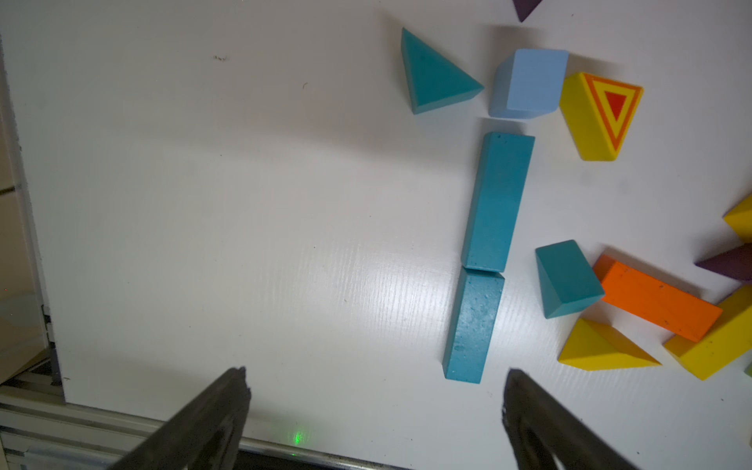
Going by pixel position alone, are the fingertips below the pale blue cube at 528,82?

yes

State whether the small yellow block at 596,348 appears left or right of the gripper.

right

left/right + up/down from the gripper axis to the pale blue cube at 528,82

right: 0.088 m, then up: 0.093 m

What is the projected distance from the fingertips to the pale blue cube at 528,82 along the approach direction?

0.108 m

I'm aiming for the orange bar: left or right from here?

right

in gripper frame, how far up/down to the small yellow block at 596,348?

down: 0.067 m

